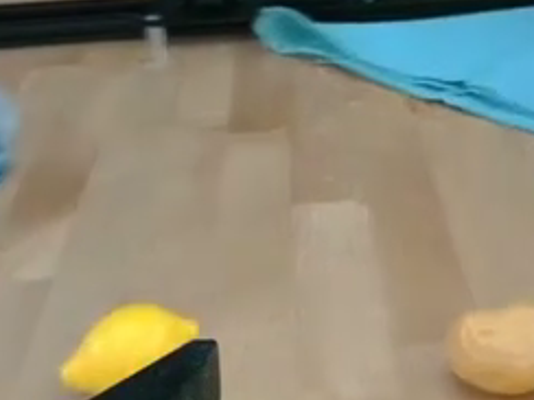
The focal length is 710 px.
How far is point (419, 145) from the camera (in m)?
0.503
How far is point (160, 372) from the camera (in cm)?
9.2
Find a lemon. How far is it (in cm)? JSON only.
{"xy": [138, 333], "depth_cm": 31.2}
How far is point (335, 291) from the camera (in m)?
0.385
